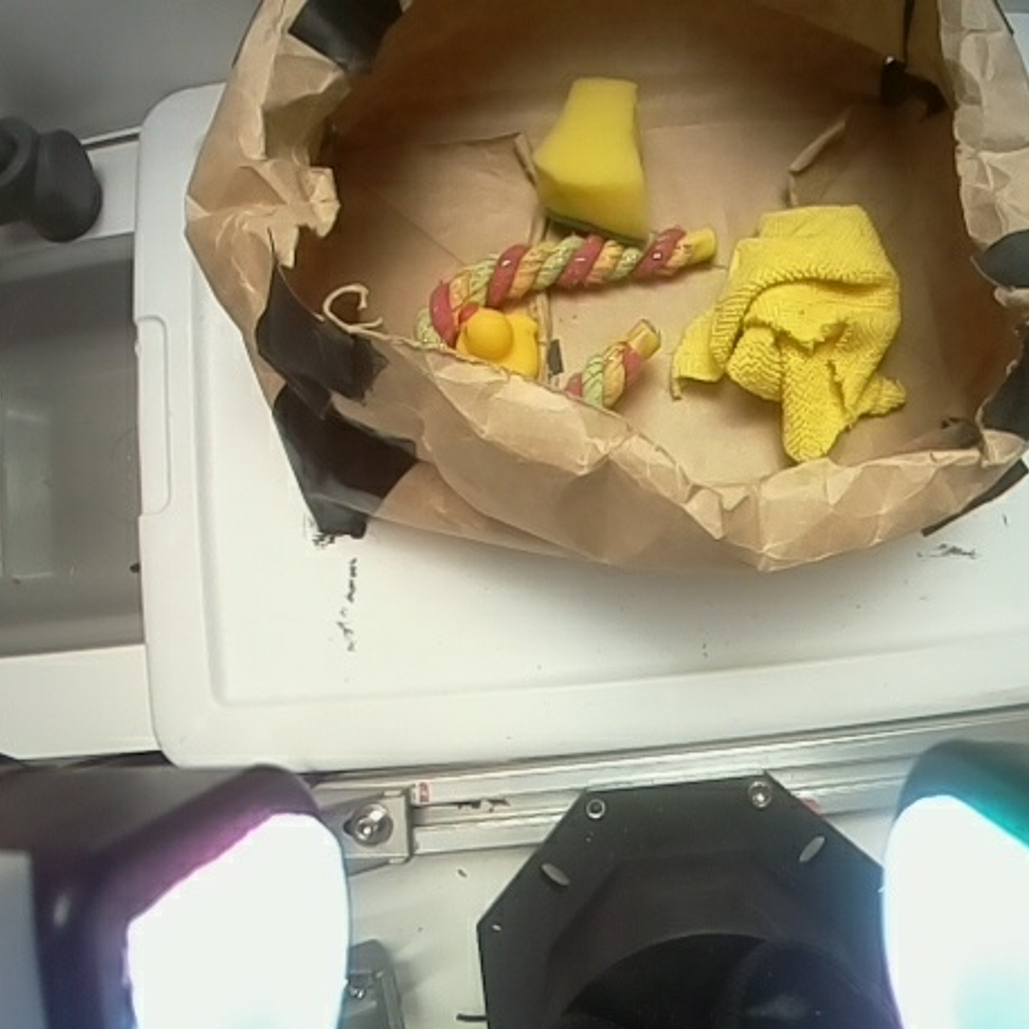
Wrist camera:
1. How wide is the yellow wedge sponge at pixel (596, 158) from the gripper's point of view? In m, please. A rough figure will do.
roughly 0.04 metres
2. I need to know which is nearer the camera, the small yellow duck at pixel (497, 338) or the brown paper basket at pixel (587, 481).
The brown paper basket, by the look of it.
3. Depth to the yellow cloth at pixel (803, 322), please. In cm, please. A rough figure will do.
Close to 26 centimetres.
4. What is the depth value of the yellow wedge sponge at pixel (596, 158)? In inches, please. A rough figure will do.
Close to 11 inches.
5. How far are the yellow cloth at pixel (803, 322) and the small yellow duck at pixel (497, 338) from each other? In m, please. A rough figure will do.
About 0.11 metres, straight-line.
